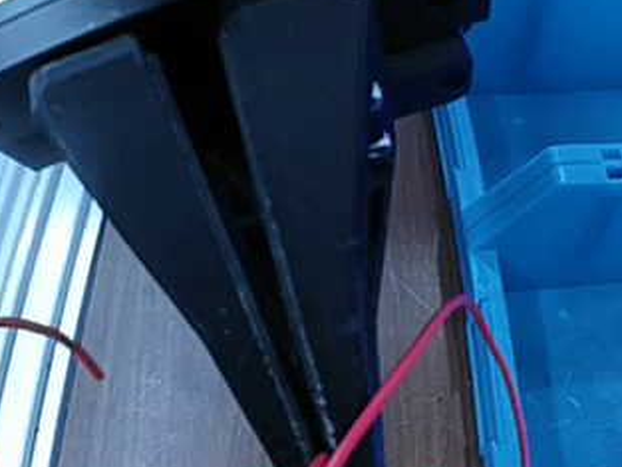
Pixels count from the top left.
> Please tell me the depth of pixel (303, 428) as seen from the camera.
A: 3.6 in
B: 1.5 in
C: 2.4 in
A: 3.6 in
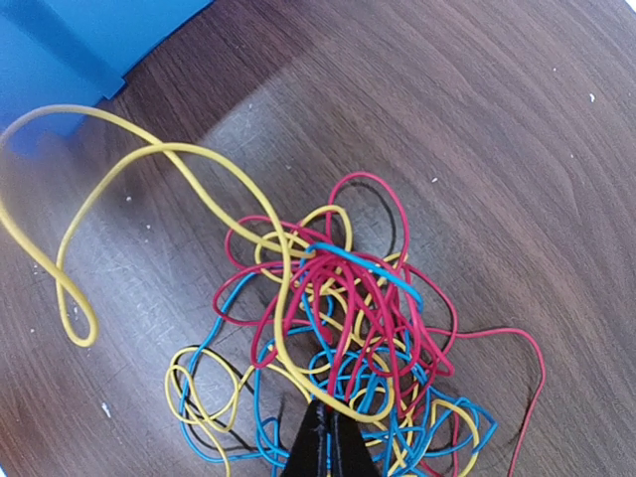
> Please tell me the depth of pixel (177, 254) as seen from the camera.
A: 6.3 in
B: 12.5 in
A: 6.3 in
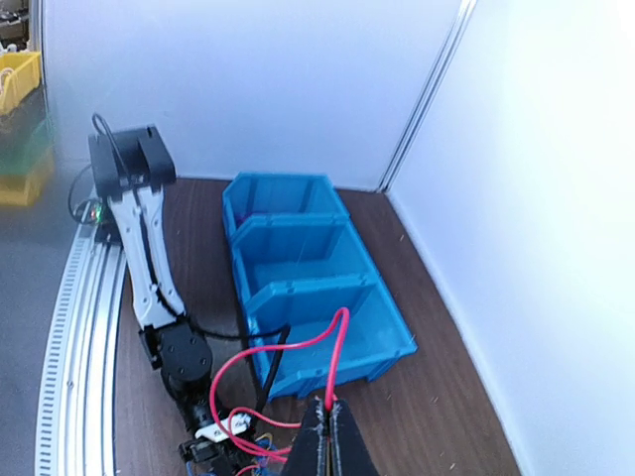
> Please tell me the depth of pixel (74, 344) as seen from the camera.
A: 31.1 in
B: 56.6 in
C: 17.0 in
C: 17.0 in
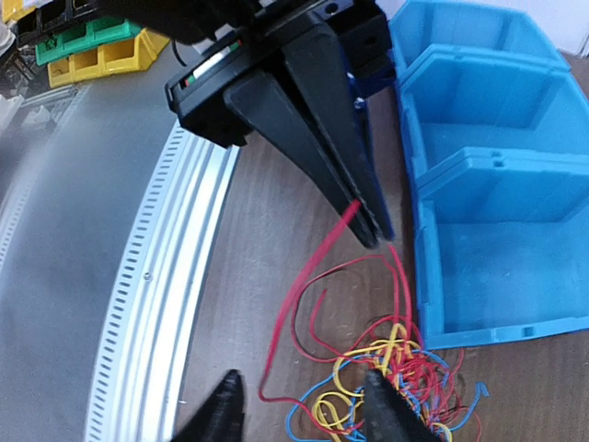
> Please tell me the depth of pixel (407, 119) as seen from the camera.
A: 13.4 in
B: 7.2 in
A: 13.4 in
